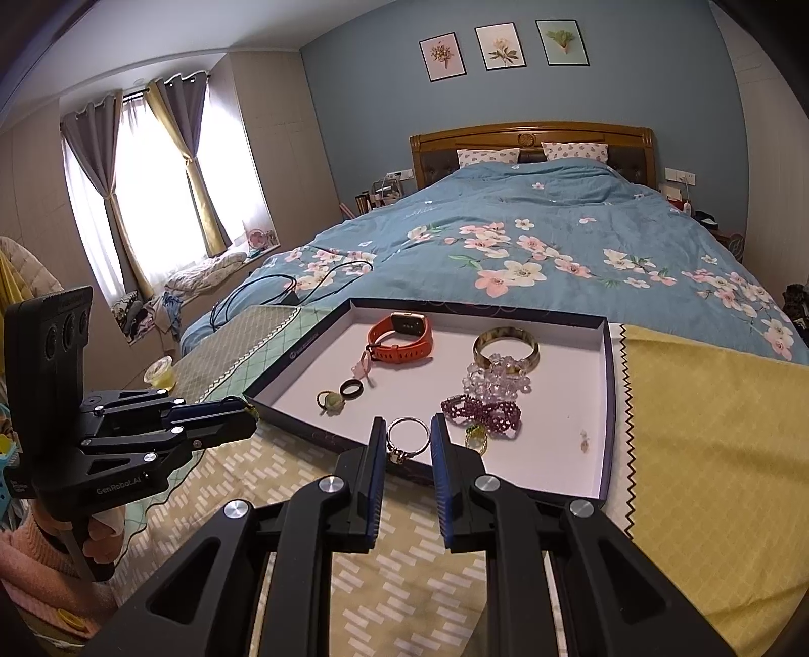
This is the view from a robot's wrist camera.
Estimate how far the orange watch seen at <403, 322> lies from the tray seen at <571, 397> in the physical scene.
A: 107 millimetres
B: 35 millimetres
C: 61 millimetres
D: 189 millimetres
=> D
Teleop here, how wide is the orange watch seen at <403, 322> so I can set the jaws?
A: 47 millimetres
B: 32 millimetres
C: 104 millimetres
D: 70 millimetres
=> D
How far is the tray seen at <571, 397> from where the picture was taken?
A: 222 millimetres
B: 104 millimetres
=> A
Depth reading at the orange watch seen at <403, 322>?
A: 1180 millimetres
B: 2213 millimetres
C: 629 millimetres
D: 335 millimetres
=> D
